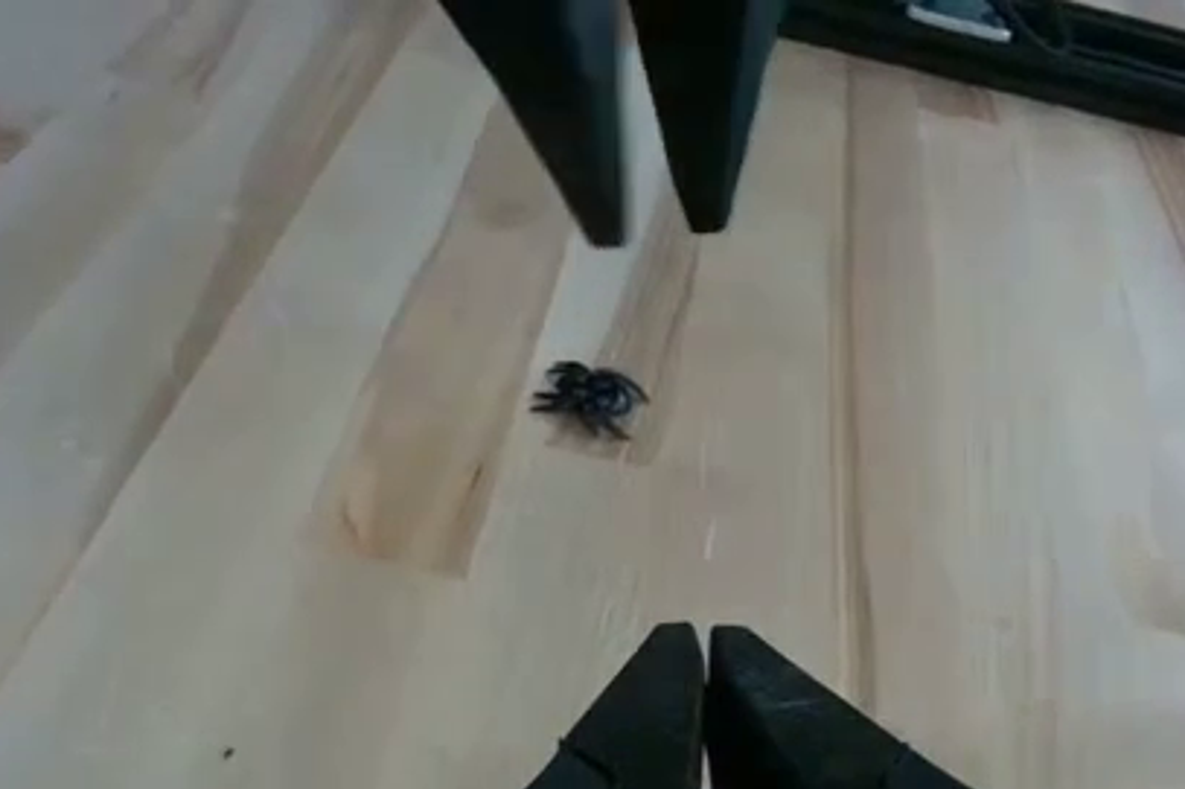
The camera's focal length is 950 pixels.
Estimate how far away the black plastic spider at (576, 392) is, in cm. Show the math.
True size ≈ 2.5 cm
Edge pixels: (548, 381), (626, 412)
Size in pixels = √((626 - 548)² + (412 - 381)²) = 84 px
Distance = focal length × true size / size in pixels = 950 × 2.5 / 84 = 28.3 cm
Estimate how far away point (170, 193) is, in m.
0.301
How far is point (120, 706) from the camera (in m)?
0.198
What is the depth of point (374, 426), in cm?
25.6
